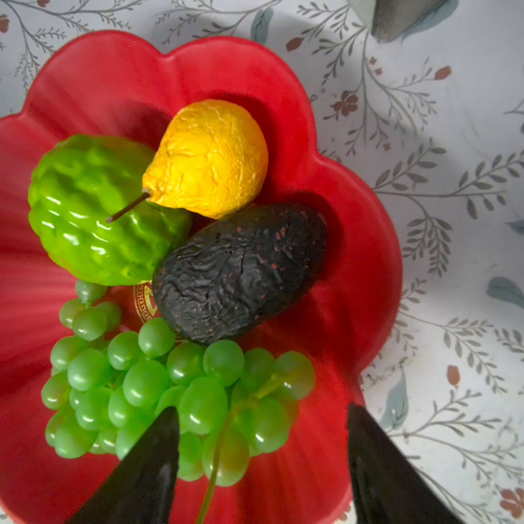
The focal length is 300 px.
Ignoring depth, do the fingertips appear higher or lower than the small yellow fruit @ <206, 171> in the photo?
lower
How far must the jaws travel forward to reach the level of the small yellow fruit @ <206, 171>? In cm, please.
6.4
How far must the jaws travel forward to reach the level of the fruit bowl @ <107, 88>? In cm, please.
12.3
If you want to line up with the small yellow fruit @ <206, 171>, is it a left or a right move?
left
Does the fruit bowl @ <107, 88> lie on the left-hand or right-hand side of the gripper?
left
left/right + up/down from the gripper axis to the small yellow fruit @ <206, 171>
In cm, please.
2.3 left, then 6.1 up
